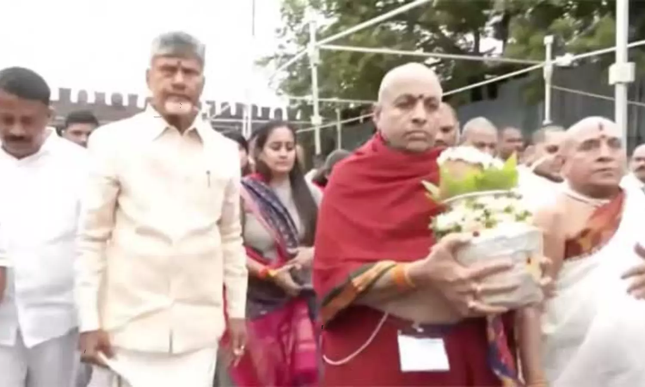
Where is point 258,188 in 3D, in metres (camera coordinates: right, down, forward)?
(-0.33, -0.03, 5.26)

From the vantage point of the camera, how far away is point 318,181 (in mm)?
6922

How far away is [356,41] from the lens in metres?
18.8

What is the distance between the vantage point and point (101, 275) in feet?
11.0

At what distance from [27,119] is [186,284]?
0.92 metres

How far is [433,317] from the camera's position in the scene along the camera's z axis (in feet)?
10.6

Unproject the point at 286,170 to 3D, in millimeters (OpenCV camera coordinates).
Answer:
(-191, -124, 5355)

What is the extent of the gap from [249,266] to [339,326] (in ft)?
5.76

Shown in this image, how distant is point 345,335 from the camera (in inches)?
134

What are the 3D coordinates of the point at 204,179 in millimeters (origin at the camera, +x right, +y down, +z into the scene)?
(-402, -46, 3453)

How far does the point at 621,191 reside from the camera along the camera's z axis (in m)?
4.02

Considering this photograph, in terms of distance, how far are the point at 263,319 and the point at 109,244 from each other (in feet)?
6.20

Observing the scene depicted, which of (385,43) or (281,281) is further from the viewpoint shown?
(385,43)

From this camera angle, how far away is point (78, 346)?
3.70 metres

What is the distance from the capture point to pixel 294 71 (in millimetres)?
23125

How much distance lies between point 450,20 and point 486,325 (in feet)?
55.6

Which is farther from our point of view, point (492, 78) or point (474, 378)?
point (492, 78)

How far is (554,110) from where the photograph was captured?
15.2m

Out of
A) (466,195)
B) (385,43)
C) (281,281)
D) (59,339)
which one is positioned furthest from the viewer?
(385,43)

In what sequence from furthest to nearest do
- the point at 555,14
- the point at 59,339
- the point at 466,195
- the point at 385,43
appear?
the point at 385,43
the point at 555,14
the point at 59,339
the point at 466,195

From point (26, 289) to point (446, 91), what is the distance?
16.1m

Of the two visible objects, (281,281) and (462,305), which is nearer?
(462,305)

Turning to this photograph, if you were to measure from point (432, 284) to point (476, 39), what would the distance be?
17.8m
